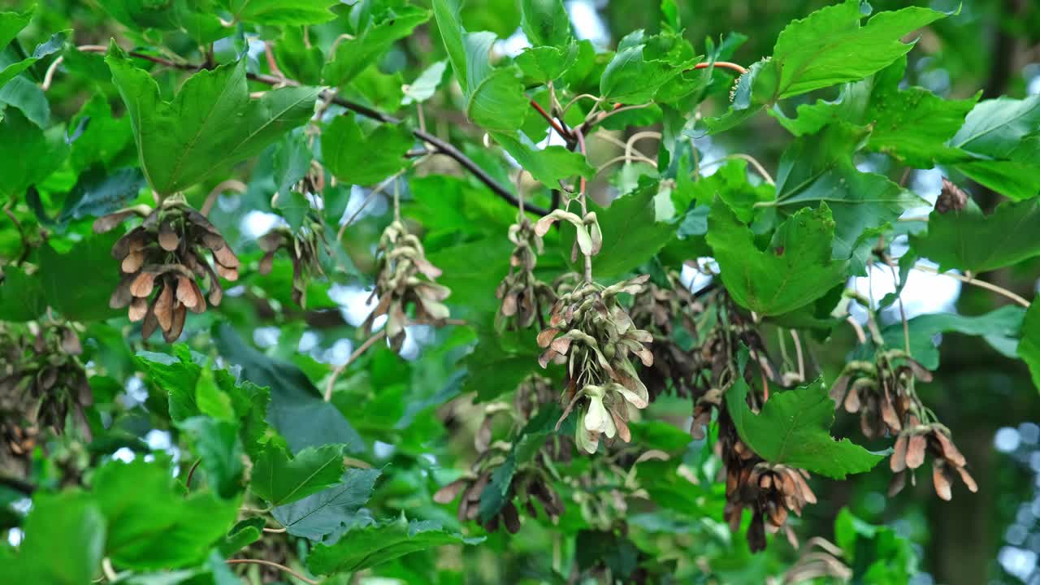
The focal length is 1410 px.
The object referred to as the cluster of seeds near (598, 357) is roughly 9.9 cm long.
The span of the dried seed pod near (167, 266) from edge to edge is 8.0 cm.
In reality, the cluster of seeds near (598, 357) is 6.6 cm wide.
